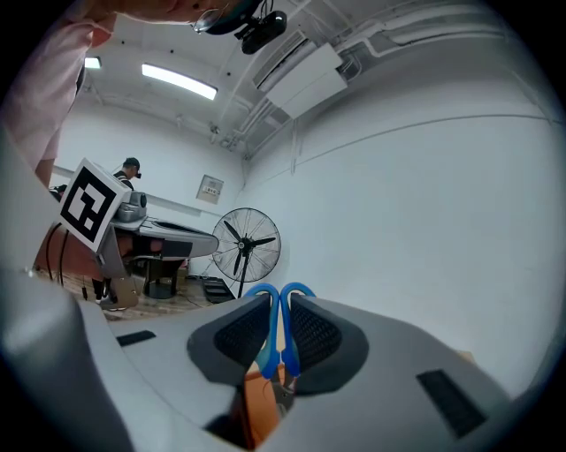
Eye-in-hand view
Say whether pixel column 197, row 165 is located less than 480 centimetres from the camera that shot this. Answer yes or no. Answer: Yes.
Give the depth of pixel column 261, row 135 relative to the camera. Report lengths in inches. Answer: About 88.5 inches from the camera.
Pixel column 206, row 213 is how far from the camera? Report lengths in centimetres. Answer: 243.0 centimetres, roughly.
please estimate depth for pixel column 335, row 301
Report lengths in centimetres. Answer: Looks like 80.9 centimetres.
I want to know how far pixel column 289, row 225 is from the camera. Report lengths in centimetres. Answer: The camera is 137.2 centimetres from pixel column 289, row 225.
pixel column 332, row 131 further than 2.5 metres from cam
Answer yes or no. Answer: No.
